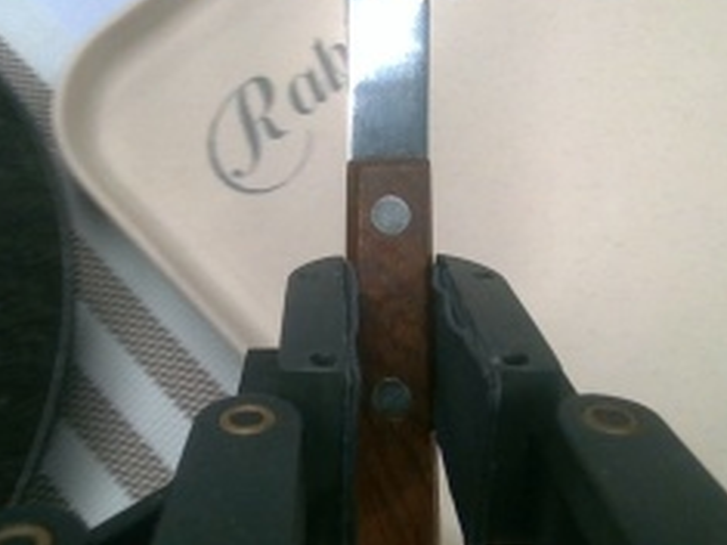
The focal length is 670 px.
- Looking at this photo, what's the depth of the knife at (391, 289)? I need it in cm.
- Around 9 centimetres.
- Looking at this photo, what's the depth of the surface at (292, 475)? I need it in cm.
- Around 6 centimetres.
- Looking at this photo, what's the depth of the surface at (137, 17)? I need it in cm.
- Around 19 centimetres.
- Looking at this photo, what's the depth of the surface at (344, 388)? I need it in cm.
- Around 7 centimetres.
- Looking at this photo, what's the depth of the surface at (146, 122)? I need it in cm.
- Around 19 centimetres.
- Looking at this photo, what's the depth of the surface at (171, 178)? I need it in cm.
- Around 19 centimetres.
